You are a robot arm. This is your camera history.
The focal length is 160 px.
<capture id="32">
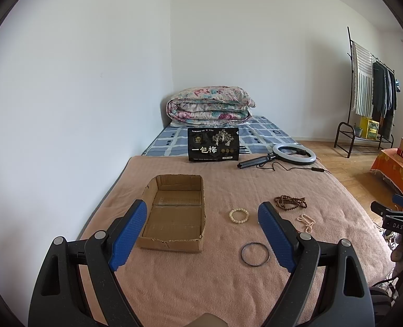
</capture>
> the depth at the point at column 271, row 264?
290 mm
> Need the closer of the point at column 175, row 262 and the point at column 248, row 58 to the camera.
the point at column 175, row 262
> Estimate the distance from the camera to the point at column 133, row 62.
697 mm
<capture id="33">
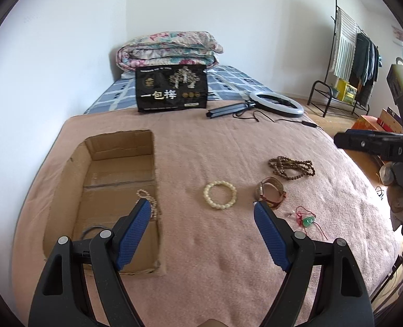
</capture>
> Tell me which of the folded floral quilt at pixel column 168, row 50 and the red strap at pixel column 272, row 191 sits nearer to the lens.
the red strap
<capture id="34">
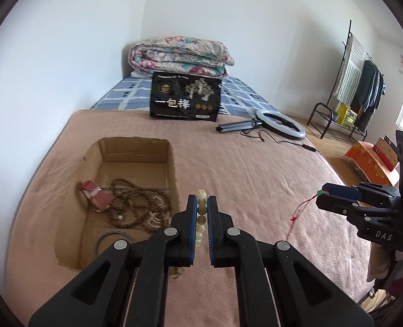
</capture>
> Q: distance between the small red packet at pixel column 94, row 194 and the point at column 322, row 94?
2626 mm
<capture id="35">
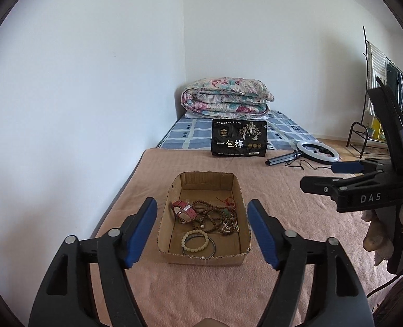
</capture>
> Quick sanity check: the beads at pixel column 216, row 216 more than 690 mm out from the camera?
no
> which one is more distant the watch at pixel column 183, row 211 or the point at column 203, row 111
the point at column 203, row 111
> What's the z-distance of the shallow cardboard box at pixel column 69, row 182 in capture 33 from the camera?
216 mm
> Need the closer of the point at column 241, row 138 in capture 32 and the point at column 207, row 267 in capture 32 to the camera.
the point at column 207, row 267 in capture 32
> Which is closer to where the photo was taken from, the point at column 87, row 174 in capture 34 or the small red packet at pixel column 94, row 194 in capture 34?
the small red packet at pixel column 94, row 194 in capture 34
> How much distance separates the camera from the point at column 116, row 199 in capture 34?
256 mm
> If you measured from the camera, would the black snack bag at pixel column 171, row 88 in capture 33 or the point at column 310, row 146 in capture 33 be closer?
the point at column 310, row 146 in capture 33
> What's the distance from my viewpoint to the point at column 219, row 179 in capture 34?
352 mm
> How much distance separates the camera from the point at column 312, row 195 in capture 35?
429 mm
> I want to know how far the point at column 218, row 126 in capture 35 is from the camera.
633 mm
